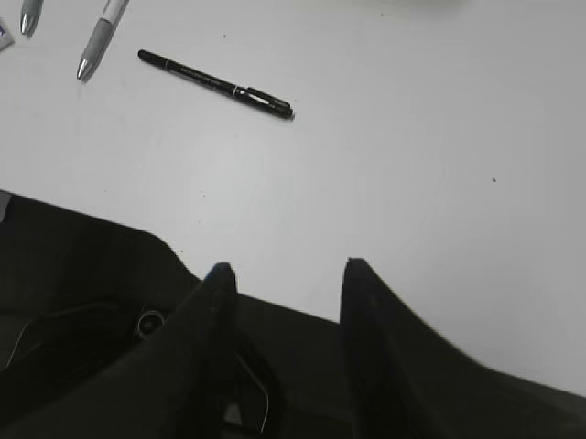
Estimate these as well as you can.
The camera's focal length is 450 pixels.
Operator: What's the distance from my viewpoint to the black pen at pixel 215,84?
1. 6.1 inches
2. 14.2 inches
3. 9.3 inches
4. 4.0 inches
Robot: 2
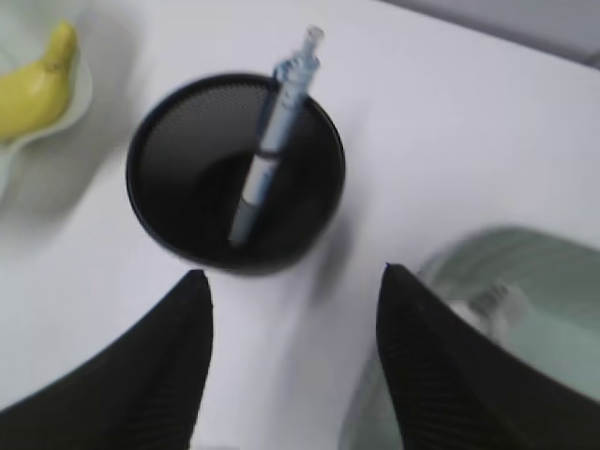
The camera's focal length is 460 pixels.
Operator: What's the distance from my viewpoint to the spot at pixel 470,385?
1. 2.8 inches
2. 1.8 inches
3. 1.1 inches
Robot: 1
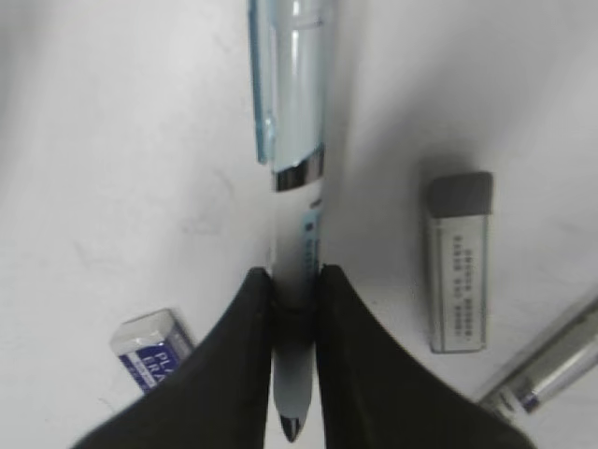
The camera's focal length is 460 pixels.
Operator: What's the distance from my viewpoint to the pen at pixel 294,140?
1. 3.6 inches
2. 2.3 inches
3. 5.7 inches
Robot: 1
